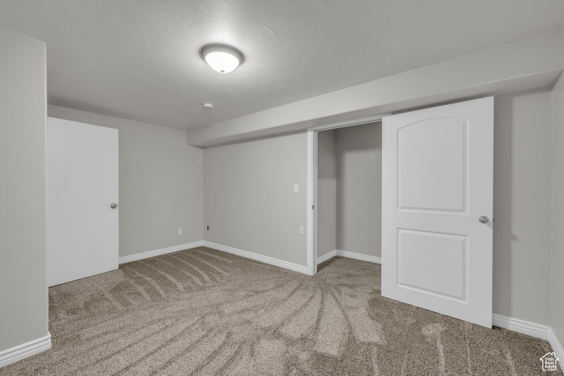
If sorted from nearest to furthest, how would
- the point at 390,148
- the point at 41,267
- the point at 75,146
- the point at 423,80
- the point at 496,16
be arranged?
1. the point at 496,16
2. the point at 41,267
3. the point at 423,80
4. the point at 390,148
5. the point at 75,146

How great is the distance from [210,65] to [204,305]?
2242 millimetres

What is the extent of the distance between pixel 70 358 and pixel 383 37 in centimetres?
314

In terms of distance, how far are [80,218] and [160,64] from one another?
7.68 feet

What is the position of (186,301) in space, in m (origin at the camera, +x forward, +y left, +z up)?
(2.60, 1.00, -1.19)

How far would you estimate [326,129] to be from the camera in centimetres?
330

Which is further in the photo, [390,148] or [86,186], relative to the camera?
[86,186]

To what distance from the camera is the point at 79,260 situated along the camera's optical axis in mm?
3160

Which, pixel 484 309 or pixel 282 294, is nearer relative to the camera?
pixel 484 309

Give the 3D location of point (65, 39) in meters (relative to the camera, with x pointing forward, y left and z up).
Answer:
(1.77, 1.55, 1.06)

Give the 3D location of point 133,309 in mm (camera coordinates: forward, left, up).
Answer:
(2432, 1454, -1187)

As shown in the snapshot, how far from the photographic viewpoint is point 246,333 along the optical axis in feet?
6.64

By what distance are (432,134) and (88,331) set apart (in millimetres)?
3452

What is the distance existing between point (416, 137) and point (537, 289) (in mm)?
1563

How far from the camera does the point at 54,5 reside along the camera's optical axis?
1.45m

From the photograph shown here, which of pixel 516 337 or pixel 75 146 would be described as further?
pixel 75 146

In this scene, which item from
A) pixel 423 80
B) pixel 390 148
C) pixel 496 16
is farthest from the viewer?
pixel 390 148

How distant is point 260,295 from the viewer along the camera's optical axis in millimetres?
2746

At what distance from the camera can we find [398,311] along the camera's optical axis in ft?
7.82

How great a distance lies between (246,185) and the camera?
4.25m

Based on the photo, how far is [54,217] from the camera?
2971 millimetres

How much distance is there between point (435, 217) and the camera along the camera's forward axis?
234 centimetres

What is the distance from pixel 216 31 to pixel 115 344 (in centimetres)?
240
